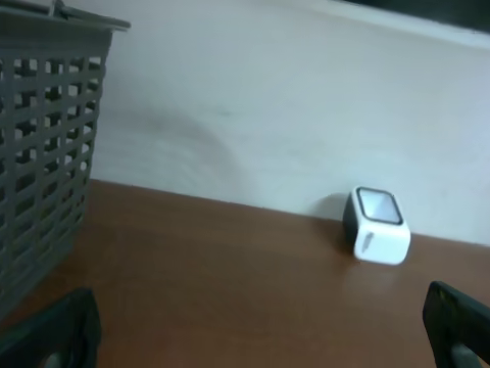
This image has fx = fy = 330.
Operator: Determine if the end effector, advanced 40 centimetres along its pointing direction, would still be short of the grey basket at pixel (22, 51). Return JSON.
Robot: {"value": false}
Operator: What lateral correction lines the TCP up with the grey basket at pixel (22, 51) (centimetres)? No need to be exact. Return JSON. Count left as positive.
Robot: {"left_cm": 16}
